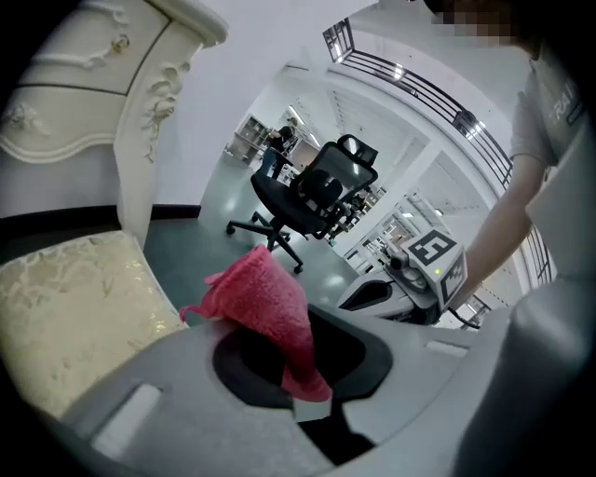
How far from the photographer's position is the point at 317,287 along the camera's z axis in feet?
3.825

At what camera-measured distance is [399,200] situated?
1849 millimetres

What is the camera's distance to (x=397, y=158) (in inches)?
118.93

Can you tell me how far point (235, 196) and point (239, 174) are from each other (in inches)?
40.59

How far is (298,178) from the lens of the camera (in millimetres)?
1181

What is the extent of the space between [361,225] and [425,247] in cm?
217.5

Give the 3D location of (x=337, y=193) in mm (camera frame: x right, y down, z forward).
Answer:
(322, -332, 1087)

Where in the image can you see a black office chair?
(312, 191)

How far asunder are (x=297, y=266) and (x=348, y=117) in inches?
171.68

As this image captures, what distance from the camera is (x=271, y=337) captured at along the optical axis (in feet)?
0.241

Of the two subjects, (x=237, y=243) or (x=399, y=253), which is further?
(x=237, y=243)

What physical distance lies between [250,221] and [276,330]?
4.260 ft

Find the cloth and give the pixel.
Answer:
(271, 306)

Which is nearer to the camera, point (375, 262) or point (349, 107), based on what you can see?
point (375, 262)

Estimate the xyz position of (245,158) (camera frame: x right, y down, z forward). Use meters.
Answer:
(-1.480, -2.135, 3.556)

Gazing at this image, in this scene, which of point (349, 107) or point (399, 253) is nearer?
point (399, 253)

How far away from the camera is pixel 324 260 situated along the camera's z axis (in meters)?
1.724

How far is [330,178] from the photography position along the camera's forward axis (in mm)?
1120

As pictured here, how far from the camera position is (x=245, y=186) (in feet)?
6.366
